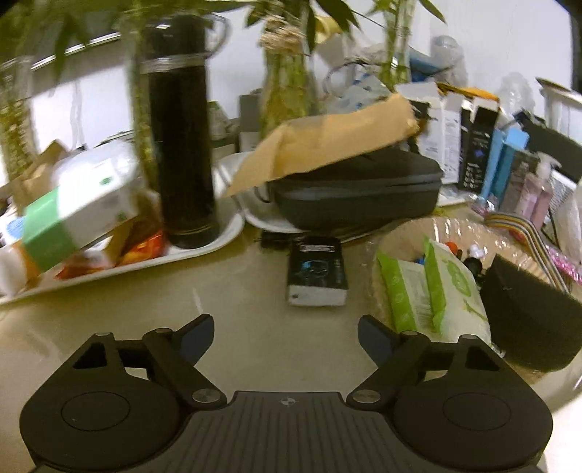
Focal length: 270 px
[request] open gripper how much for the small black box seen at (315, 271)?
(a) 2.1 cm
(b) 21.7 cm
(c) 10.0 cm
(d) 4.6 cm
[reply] d
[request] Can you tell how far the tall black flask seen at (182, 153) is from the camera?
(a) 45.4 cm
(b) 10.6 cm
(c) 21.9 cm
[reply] c
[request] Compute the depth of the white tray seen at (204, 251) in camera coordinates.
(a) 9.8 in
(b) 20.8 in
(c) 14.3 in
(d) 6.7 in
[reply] a
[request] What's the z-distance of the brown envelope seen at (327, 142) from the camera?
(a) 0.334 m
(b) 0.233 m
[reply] b
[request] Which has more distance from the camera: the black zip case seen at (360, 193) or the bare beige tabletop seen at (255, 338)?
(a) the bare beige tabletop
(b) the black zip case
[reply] b
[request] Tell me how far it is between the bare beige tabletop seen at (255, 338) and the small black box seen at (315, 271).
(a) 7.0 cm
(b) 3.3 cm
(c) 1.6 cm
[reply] a
